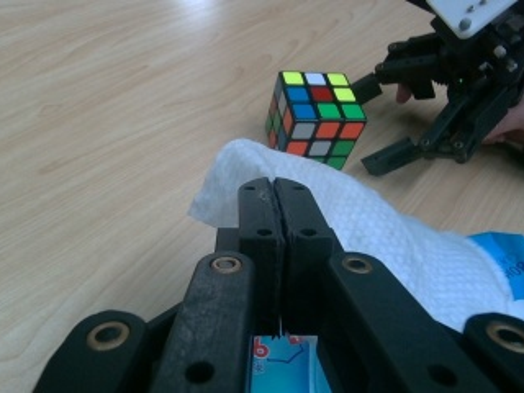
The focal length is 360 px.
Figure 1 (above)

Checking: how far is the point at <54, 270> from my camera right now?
0.210 metres.
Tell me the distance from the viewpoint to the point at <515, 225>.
0.300 metres.
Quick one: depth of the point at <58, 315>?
0.196 metres.
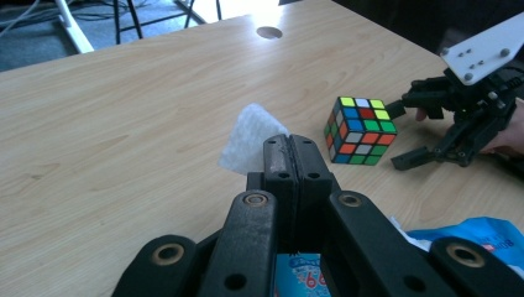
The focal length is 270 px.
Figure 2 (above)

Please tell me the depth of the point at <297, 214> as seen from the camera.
0.082 metres.
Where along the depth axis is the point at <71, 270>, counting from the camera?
0.215 metres.
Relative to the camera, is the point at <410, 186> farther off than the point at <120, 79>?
Nope.
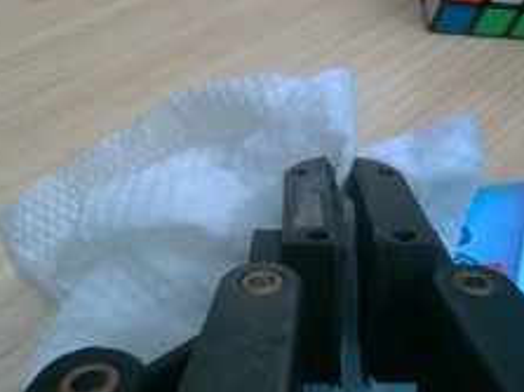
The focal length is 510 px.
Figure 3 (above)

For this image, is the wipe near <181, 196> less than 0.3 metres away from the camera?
Yep.
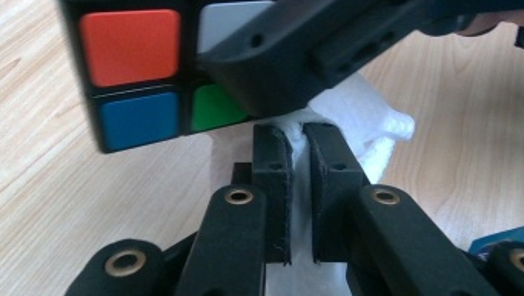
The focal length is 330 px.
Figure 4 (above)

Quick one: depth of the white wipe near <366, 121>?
0.116 metres.
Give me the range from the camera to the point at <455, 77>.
0.244 metres.
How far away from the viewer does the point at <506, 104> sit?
0.234 metres.
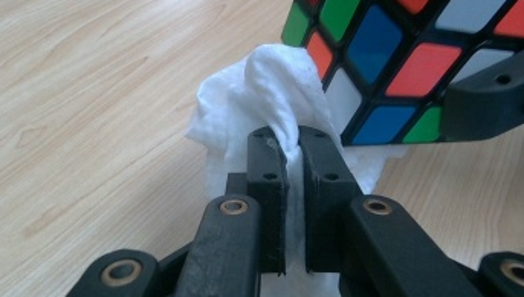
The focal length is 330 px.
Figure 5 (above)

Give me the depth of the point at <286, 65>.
0.096 metres.
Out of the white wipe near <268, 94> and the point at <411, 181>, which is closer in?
The white wipe near <268, 94>.
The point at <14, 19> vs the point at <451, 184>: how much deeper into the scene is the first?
0.047 metres.
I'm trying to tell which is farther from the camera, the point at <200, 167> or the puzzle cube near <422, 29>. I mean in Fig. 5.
The point at <200, 167>.
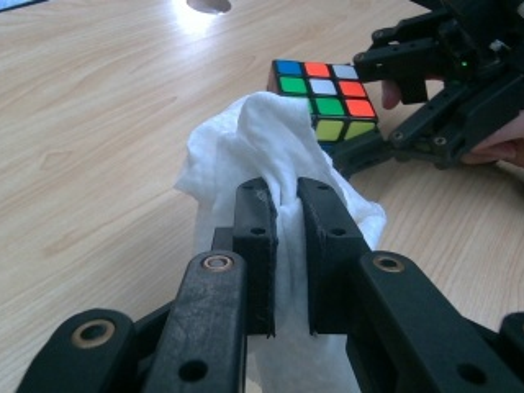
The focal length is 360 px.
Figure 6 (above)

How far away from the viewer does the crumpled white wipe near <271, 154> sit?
0.099 metres.
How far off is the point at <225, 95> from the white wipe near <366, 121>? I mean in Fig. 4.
0.069 metres.
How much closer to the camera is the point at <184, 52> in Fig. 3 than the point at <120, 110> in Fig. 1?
0.083 metres.
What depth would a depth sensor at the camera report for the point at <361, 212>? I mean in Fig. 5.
0.070 metres.
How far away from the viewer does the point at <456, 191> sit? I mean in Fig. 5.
0.221 metres.
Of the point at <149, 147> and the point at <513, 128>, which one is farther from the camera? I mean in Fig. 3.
The point at <513, 128>.
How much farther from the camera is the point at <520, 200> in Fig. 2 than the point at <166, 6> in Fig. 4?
0.270 metres.
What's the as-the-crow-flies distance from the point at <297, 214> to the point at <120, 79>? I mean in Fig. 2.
0.374 metres.
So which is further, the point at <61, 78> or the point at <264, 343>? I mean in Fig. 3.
The point at <61, 78>.
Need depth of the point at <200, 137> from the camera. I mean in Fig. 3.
0.168 metres.
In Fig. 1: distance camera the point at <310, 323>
0.083 metres.
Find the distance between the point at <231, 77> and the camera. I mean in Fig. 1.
0.350 metres.
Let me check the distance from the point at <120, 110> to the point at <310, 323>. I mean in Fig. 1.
0.274 metres.
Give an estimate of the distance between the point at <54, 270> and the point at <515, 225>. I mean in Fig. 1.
0.345 metres.
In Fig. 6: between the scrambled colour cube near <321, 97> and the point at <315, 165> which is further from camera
The scrambled colour cube near <321, 97>.
